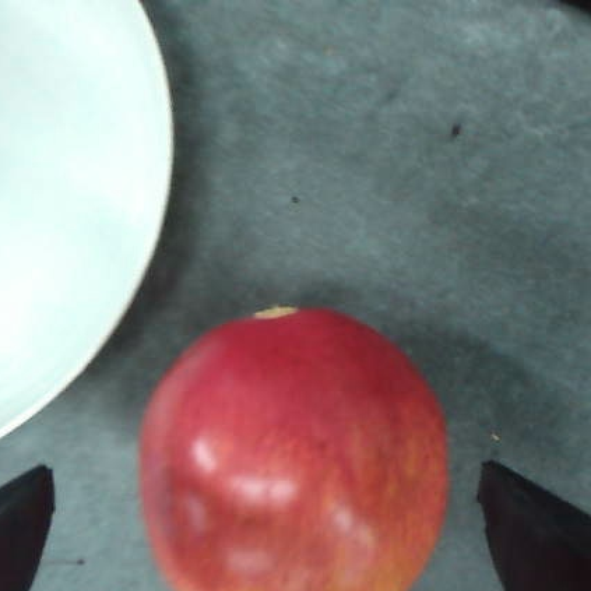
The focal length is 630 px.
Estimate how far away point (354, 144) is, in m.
0.21
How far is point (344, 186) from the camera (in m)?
0.21
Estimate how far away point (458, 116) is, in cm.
20.4
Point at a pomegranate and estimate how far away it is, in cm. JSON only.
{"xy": [294, 474], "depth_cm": 12.6}
